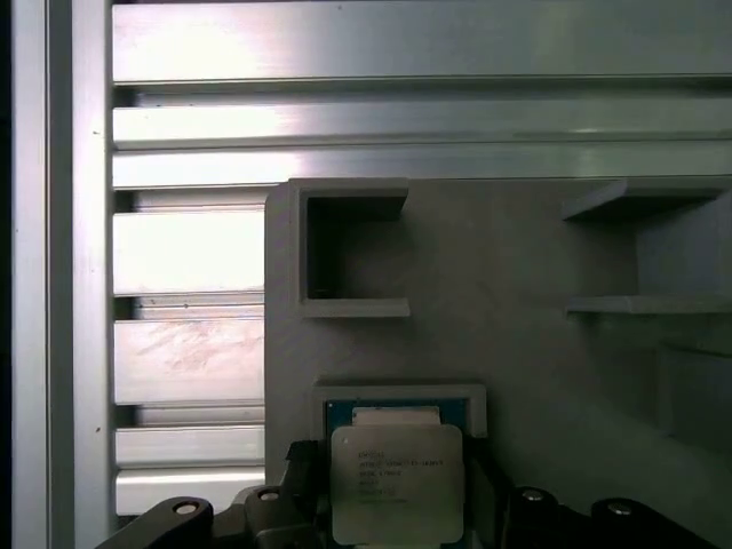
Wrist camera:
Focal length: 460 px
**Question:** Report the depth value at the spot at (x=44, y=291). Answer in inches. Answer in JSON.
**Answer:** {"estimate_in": 6.5}

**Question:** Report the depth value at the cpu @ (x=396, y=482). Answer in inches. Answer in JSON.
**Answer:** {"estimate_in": 5.7}

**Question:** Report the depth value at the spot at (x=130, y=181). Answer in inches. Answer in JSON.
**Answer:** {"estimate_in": 6.7}

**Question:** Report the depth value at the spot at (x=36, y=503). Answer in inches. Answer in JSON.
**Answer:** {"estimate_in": 6.4}

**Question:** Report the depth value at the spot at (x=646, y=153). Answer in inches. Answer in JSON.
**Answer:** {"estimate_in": 6.8}

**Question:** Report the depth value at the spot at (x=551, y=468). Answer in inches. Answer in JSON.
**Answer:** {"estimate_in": 6.4}

